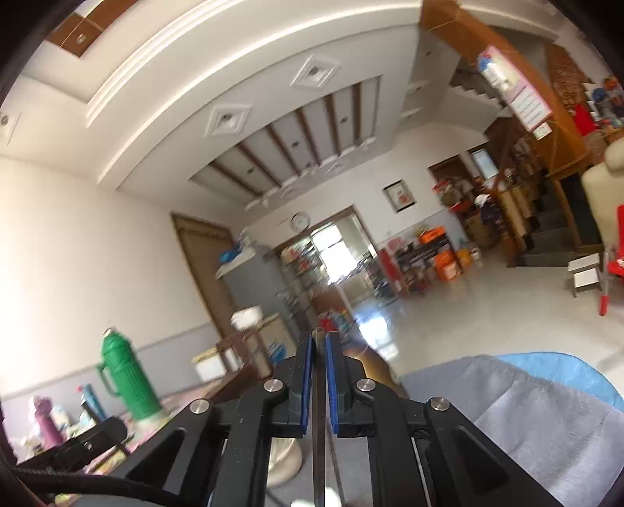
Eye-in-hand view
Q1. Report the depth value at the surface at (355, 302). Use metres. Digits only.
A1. 4.852

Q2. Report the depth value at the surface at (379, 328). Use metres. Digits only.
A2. 3.272

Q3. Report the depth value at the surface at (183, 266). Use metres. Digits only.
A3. 2.391

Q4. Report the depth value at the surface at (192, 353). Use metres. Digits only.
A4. 1.902

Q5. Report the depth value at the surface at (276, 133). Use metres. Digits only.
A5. 2.520

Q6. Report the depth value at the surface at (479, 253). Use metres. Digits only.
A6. 3.610

